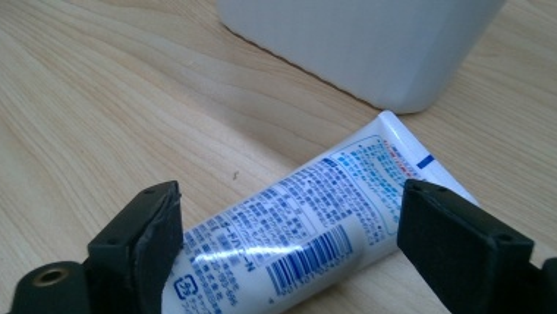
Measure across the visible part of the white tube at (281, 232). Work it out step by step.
Actual size: about 4.4 cm
Edges: (258, 193), (317, 291)
Size in the image = sqrt((317 - 258)^2 + (291 - 193)^2) = 114 px
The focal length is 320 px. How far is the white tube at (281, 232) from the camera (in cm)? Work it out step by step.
Depth = focal length * actual size / size in the image = 320 * 4.4 / 114 = 12.4 cm
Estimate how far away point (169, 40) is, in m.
0.201
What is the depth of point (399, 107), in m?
0.159
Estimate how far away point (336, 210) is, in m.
0.121
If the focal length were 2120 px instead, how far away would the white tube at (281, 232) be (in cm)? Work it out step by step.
Depth = focal length * actual size / size in the image = 2120 * 4.4 / 114 = 81.8 cm
